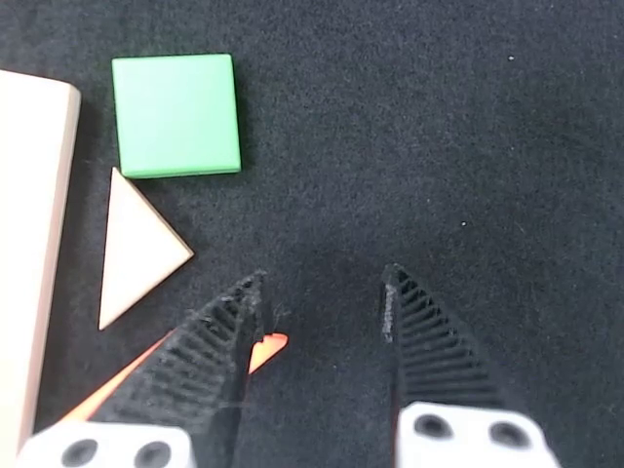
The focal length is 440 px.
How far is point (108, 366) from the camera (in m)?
0.14
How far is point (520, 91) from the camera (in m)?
0.16
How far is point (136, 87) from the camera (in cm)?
13.5
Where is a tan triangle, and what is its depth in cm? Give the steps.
Position in the image: (146, 251)
Opposite edges: (105, 248), (191, 255)
Size in pixels = sqrt((191 - 105)^2 + (255 - 248)^2) = 86 px
True size: about 2.5 cm
Distance from the camera = focal length * true size / size in pixels = 440 * 2.5 / 86 = 12.8 cm
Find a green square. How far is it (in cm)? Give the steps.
Position in the image: (174, 101)
Opposite edges: (172, 56), (180, 174)
Size in pixels = sqrt((180 - 172)^2 + (174 - 56)^2) = 118 px
True size: about 3.6 cm
Distance from the camera = focal length * true size / size in pixels = 440 * 3.6 / 118 = 13.4 cm
